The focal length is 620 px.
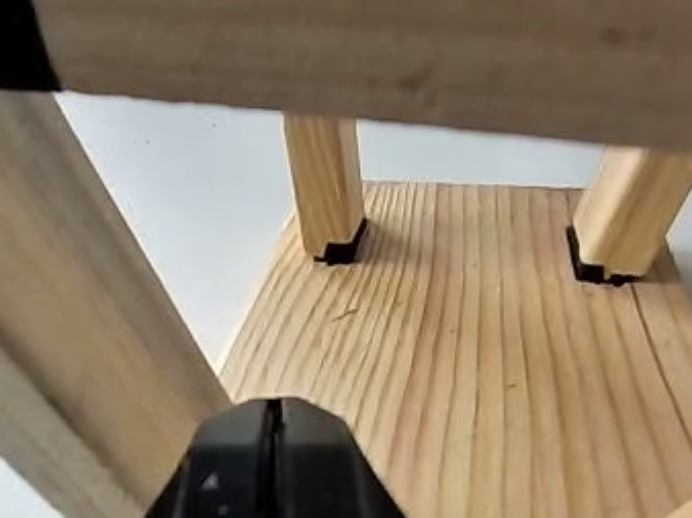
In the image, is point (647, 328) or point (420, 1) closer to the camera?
point (420, 1)

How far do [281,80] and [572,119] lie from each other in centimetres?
3.0

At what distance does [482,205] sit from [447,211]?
0.016 meters

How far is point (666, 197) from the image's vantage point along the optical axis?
0.207 metres

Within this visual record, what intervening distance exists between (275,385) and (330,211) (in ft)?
0.232

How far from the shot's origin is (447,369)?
187 millimetres

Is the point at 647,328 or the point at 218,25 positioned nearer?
the point at 218,25

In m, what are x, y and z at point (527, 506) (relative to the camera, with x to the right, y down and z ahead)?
(0.043, 0.059, 0.144)

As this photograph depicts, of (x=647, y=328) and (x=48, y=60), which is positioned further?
(x=647, y=328)

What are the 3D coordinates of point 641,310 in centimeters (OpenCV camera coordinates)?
(9.5, 1.8, 21.0)

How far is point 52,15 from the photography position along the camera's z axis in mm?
66

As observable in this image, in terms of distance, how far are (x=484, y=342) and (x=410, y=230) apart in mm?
72

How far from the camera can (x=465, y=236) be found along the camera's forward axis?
9.88 inches

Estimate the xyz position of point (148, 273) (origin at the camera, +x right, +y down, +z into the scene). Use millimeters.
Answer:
(-33, 2, 103)

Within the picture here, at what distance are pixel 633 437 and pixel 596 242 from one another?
76mm

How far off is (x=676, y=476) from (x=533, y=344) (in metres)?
0.055

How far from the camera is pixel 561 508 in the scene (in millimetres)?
144

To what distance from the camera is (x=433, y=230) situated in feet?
0.840

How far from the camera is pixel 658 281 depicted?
0.224 metres

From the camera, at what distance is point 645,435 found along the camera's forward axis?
164 millimetres

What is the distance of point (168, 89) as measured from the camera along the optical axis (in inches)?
2.69
